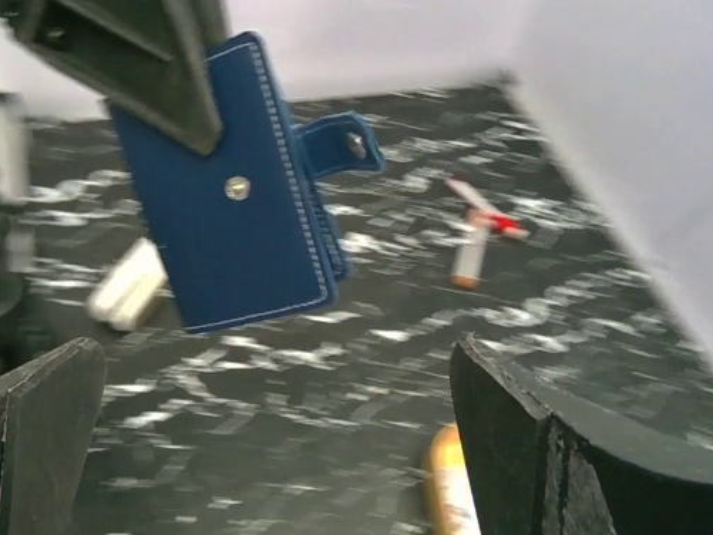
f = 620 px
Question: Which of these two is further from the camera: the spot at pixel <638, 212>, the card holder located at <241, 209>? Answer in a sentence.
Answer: That would be the spot at pixel <638, 212>.

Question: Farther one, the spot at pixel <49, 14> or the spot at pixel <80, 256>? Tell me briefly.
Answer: The spot at pixel <80, 256>, by depth.

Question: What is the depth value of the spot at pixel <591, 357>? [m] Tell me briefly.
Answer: 0.700 metres, roughly.

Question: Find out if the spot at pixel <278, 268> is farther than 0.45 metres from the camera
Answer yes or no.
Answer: no

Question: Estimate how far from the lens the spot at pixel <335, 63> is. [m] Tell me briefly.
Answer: Close to 0.891 metres.

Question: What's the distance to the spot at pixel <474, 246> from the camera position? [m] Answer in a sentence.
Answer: The spot at pixel <474, 246> sits about 0.757 metres away.

